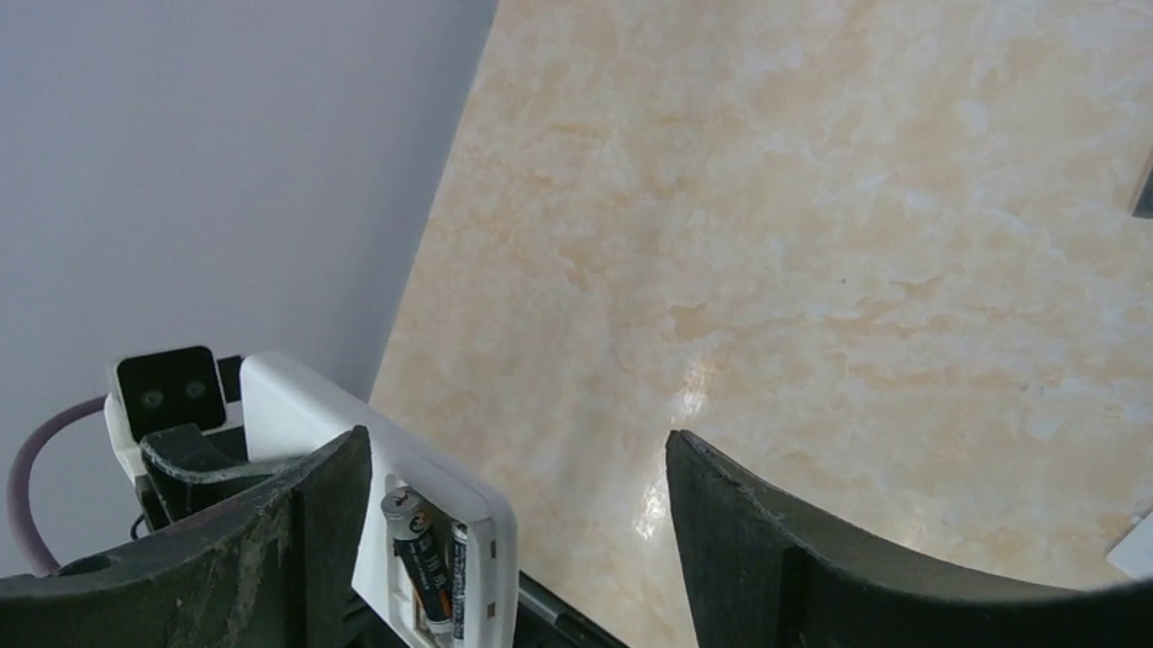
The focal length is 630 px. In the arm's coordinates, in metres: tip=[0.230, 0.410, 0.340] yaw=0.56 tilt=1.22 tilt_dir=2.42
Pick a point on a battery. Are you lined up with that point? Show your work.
Battery: pixel (403, 504)
Spot straight below the gripper: (834, 486)
Offset right in the picture ≈ -0.023 m
Offset up in the picture ≈ -0.015 m
Picture right, in the arm's axes = (cos(yaw), sin(yaw)) = (cos(0.56), sin(0.56)) = (0.847, 0.531)
Picture up, in the arm's axes = (-sin(yaw), cos(yaw)) = (-0.531, 0.847)
Move = offset right × picture right + offset up × picture up = -0.023 × (0.847, 0.531) + (-0.015) × (-0.531, 0.847) = (-0.012, -0.025) m
Target = tip + move = (0.230, 0.410) + (-0.012, -0.025) = (0.218, 0.385) m
Length of the move = √((-0.012)² + (-0.025)²) = 0.028 m
Lined up (within 0.02 m)? 0.028 ≥ 0.02, so no
